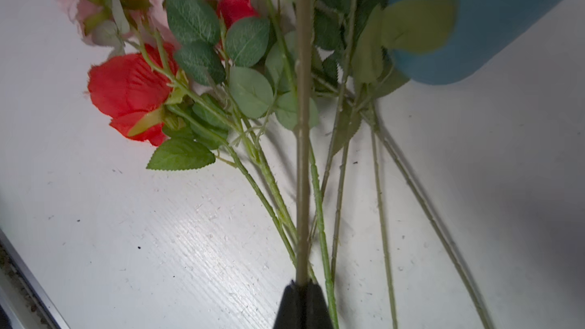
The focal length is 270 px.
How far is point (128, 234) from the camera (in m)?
0.26
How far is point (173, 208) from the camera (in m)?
0.26
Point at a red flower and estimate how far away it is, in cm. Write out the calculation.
Location: (129, 91)
Edges: (109, 123), (158, 72)
Size in pixels = sqrt((158 - 109)^2 + (123 - 72)^2) = 71 px
Real size ≈ 5.4 cm
Distance = focal length * real size / size in pixels = 270 * 5.4 / 71 = 20.5 cm
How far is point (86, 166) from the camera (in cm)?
26.6
